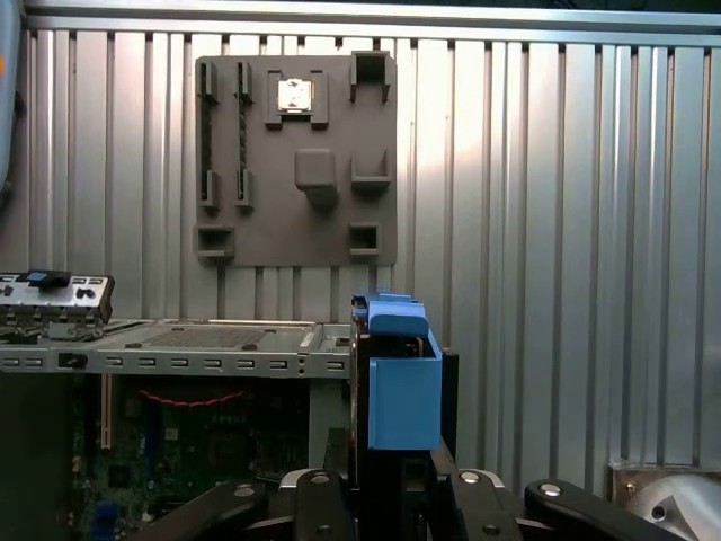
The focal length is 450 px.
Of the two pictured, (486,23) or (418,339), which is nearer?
(418,339)

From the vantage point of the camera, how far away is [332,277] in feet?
1.550

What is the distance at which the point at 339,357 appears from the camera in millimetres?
299

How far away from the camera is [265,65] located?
454 mm

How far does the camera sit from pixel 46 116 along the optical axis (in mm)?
463

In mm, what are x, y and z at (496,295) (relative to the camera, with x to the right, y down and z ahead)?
(145, 21, 476)

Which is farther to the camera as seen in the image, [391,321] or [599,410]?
[599,410]

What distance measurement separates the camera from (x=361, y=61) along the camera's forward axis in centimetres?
44.1

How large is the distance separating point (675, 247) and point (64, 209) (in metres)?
0.656

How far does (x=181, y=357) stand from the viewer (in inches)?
11.65

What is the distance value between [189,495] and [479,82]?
0.527 m

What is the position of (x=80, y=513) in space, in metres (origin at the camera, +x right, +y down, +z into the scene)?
(-0.284, 0.240, 0.447)

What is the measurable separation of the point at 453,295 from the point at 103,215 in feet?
1.249

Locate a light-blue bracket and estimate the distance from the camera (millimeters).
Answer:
[400,384], 115 millimeters

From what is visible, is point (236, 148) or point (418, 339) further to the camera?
point (236, 148)

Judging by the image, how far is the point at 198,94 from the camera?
0.439 m

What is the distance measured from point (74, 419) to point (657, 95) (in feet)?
2.301

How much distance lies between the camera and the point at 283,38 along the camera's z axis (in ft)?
1.544
